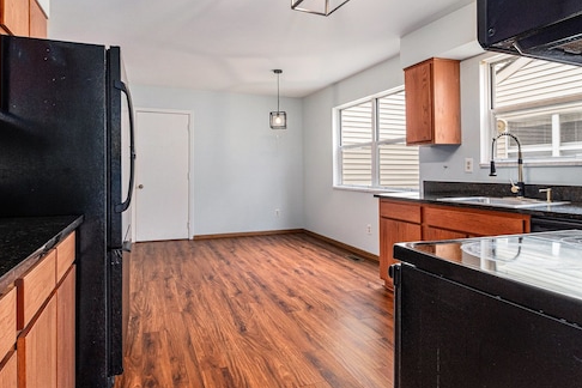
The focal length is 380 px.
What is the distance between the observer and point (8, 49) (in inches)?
63.3

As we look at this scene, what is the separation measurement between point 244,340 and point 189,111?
395 cm

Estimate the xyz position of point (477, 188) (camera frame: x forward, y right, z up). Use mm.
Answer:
(3208, 1525, 53)

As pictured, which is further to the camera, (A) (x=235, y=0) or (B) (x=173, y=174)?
(B) (x=173, y=174)

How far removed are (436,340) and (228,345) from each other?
1.79 m

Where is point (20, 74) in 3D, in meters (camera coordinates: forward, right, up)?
(1.63, -1.24, 0.55)

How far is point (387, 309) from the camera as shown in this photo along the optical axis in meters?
3.03

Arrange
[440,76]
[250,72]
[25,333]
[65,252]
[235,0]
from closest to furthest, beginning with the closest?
[25,333], [65,252], [235,0], [440,76], [250,72]

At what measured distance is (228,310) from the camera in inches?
116

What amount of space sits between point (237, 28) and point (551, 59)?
2.88 metres

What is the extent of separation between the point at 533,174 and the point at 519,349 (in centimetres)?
257

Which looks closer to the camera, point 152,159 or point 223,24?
point 223,24

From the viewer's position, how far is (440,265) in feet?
2.81

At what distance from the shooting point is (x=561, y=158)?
108 inches

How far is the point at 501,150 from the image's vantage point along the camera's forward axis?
315 centimetres

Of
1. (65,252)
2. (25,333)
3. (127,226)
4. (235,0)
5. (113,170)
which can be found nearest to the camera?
(25,333)

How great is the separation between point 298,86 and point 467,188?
3.02 m

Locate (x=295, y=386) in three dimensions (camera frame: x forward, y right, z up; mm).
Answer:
(1973, 15, -968)

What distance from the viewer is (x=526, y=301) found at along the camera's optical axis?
2.21 ft

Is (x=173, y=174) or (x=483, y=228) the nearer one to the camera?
(x=483, y=228)

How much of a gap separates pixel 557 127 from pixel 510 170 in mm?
419

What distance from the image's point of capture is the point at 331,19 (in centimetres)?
309

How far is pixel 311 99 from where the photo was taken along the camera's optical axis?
6037 mm
